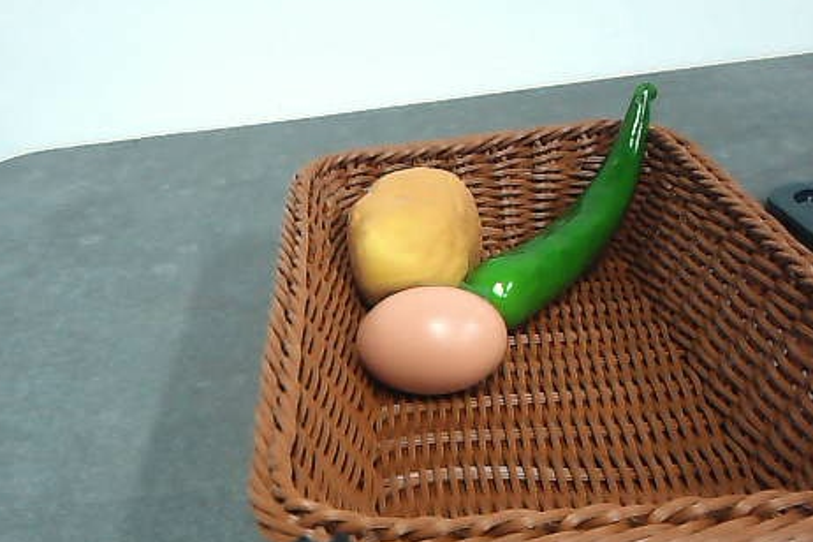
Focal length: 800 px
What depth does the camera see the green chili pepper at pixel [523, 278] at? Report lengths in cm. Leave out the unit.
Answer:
34.8
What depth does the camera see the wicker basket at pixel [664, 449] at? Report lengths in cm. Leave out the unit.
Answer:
29.1
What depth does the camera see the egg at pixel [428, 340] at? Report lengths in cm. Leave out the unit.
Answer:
30.5
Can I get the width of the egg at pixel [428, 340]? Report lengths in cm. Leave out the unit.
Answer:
5.8
